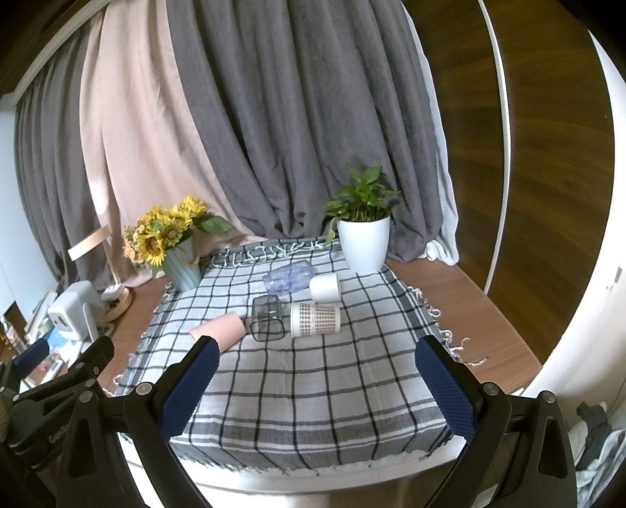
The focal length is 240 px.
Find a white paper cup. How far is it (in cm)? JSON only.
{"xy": [309, 318], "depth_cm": 43.8}
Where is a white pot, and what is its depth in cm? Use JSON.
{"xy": [364, 240], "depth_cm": 57.4}
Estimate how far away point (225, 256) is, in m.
0.772
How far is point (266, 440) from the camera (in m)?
0.286
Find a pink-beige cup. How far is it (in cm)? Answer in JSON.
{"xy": [227, 328], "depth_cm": 44.5}
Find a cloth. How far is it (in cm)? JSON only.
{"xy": [296, 90], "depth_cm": 49.2}
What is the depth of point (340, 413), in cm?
31.5
